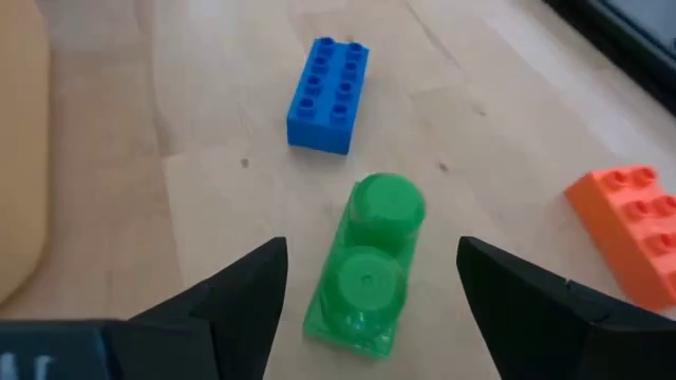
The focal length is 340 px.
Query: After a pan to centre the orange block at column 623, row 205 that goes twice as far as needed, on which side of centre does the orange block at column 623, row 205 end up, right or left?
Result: Left.
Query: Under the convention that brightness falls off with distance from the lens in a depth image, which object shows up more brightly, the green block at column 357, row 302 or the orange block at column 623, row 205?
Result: The green block.
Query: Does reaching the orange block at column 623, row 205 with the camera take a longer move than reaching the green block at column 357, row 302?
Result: Yes.
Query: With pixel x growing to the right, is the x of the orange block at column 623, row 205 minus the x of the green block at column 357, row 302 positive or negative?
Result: Positive.
